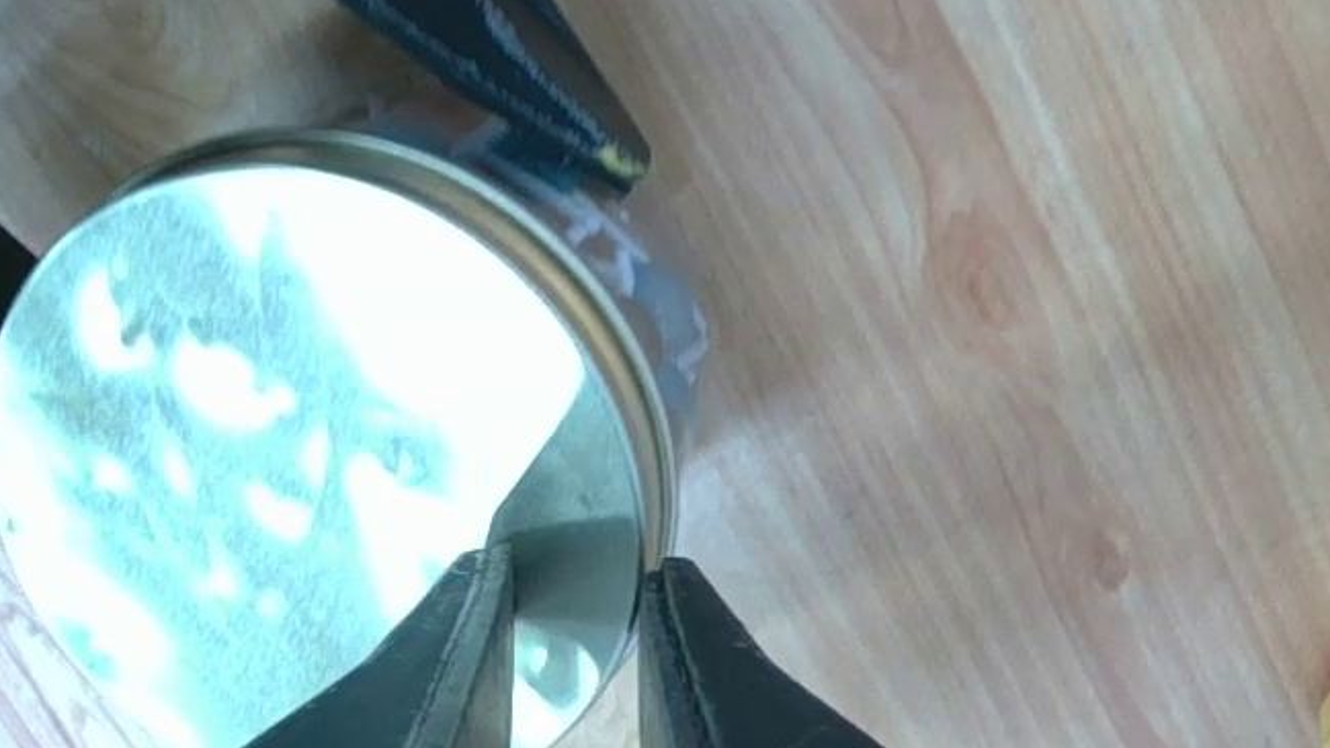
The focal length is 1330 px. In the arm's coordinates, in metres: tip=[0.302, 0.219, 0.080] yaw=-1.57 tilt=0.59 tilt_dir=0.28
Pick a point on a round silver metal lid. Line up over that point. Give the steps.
Round silver metal lid: at (304, 408)
Spot straight below the gripper: (567, 584)
Offset right in the image ≈ -0.029 m
Offset up in the image ≈ 0.019 m
Image right, in the arm's axes = (cos(yaw), sin(yaw)) = (cos(-1.57), sin(-1.57)) = (0.001, -1.000)
Image up, in the arm's axes = (-sin(yaw), cos(yaw)) = (1.000, 0.001)
Move = offset right × image right + offset up × image up = -0.029 × (0.001, -1.000) + 0.019 × (1.000, 0.001) = (0.019, 0.029) m
New position = tip + move = (0.302, 0.219) + (0.019, 0.029) = (0.321, 0.248) m
Length of the move = √(0.019² + 0.029²) = 0.035 m
Already lined up (within 0.02 m)? 0.035 ≥ 0.02, so no
